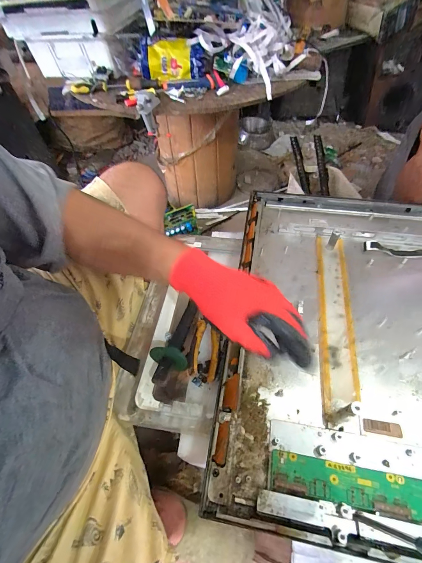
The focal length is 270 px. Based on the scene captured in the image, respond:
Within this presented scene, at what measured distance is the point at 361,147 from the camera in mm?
1364

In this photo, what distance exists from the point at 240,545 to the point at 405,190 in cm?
77.7

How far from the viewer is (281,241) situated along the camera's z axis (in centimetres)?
58.7

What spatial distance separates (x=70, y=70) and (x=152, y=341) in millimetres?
766

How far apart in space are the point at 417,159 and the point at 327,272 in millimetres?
291

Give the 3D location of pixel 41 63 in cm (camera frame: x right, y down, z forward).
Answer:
(-45.4, -58.5, 73.8)

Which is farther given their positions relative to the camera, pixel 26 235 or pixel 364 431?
pixel 364 431

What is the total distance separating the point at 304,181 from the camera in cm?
105.1

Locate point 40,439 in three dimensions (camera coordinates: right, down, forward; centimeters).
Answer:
(-15.2, 14.1, 24.6)

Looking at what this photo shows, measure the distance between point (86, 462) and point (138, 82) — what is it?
0.782m

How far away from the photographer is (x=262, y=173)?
127.1 centimetres

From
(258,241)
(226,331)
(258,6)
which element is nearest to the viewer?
(226,331)

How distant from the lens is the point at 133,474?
1.226ft

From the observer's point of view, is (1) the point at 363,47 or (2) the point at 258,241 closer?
(2) the point at 258,241

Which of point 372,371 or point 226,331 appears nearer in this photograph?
point 226,331

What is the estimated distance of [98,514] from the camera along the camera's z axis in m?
0.307

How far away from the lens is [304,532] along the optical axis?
30.5 cm

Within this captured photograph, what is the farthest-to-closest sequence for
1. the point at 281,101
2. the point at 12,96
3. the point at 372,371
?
the point at 281,101 → the point at 12,96 → the point at 372,371

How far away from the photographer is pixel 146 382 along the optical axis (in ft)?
1.466

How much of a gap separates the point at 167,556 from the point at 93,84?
2.997ft

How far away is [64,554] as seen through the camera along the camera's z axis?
26.6cm

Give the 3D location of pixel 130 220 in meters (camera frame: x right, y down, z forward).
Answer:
(-0.106, -0.079, 0.360)

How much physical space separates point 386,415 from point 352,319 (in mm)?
150
